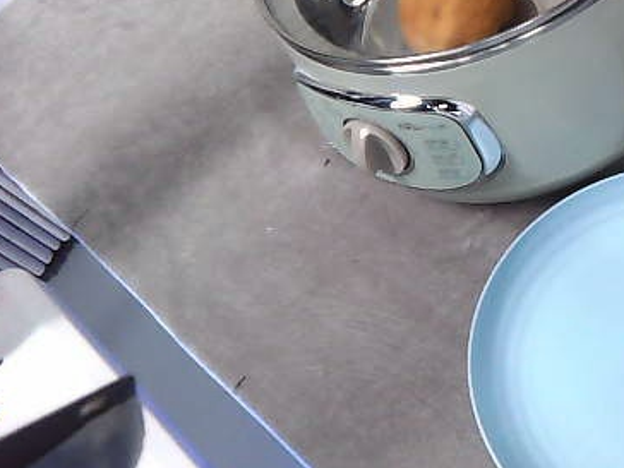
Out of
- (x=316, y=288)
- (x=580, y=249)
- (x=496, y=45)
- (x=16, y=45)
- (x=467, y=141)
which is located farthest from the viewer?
(x=16, y=45)

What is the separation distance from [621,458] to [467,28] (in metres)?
0.236

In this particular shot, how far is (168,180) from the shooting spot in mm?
597

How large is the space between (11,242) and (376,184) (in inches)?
53.96

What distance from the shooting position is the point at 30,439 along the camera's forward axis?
0.356 ft

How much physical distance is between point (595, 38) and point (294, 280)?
24.3cm

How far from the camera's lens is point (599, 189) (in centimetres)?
39.6

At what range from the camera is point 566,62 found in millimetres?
340

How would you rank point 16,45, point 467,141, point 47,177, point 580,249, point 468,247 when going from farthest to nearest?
point 16,45 → point 47,177 → point 468,247 → point 580,249 → point 467,141

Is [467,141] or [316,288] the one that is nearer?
[467,141]

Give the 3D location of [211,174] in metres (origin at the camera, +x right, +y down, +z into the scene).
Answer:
(-0.072, -0.044, 0.580)

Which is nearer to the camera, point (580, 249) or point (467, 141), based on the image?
point (467, 141)

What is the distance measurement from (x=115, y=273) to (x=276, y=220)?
129 millimetres

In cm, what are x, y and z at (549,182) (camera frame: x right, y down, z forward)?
(12.7, -2.8, 40.3)

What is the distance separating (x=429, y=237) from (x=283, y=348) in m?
0.112

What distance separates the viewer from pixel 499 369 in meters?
0.391

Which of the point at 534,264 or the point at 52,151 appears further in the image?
the point at 52,151

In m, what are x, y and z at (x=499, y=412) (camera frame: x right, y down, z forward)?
(0.094, 0.090, 0.378)

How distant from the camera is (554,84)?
0.348 meters

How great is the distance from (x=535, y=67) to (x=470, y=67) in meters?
0.030

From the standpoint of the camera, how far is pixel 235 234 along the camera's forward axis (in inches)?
21.23

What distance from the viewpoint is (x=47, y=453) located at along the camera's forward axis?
0.344 feet

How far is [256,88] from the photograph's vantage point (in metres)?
0.604
